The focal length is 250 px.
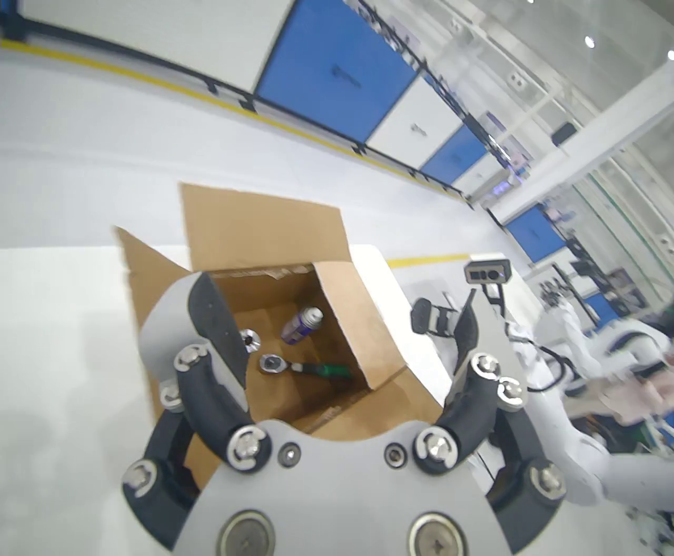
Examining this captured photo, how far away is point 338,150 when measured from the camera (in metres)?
2.878

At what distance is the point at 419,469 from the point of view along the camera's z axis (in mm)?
57

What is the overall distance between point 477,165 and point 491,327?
5.467 meters

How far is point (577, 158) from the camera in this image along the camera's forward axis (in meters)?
4.835

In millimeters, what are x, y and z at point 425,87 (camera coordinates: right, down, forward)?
(899, -2105, 2697)

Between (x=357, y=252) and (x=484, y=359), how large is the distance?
0.776m

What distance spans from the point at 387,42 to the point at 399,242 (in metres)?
1.808

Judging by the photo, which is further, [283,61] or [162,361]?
[283,61]

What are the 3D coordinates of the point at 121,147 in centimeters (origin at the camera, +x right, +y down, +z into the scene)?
(-115.4, -67.4, 122.8)

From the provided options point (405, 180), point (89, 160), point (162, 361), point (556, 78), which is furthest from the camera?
point (556, 78)

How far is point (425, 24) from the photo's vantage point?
16.163 feet

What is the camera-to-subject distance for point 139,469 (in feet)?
0.201

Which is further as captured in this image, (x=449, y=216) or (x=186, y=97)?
(x=449, y=216)

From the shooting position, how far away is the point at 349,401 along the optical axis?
14.82 inches

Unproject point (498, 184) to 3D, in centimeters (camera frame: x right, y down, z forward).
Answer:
(342.1, -206.7, 546.5)

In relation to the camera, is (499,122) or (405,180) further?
(499,122)

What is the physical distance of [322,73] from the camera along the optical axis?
2.186 meters

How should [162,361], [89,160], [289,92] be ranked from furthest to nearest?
[289,92] → [89,160] → [162,361]

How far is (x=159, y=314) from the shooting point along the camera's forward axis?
0.256ft

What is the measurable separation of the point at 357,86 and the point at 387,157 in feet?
3.874

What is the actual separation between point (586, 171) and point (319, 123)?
5.833 m

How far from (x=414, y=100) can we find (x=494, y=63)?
4348 millimetres

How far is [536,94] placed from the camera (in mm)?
5013
